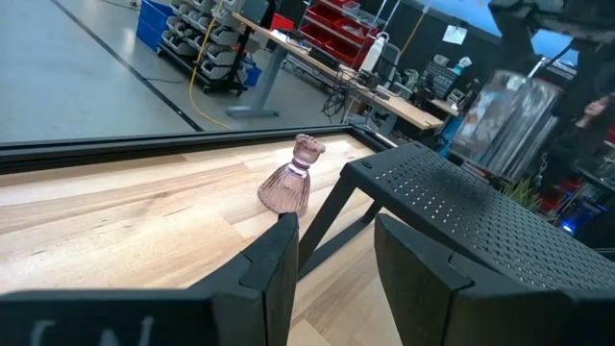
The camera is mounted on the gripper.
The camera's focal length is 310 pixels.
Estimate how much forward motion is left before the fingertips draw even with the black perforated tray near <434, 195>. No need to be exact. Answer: About 0.14 metres, forward only.
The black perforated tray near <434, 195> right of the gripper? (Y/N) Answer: Y
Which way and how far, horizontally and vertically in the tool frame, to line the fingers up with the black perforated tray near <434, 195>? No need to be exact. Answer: Move 0.09 metres to the right and 0.05 metres down.
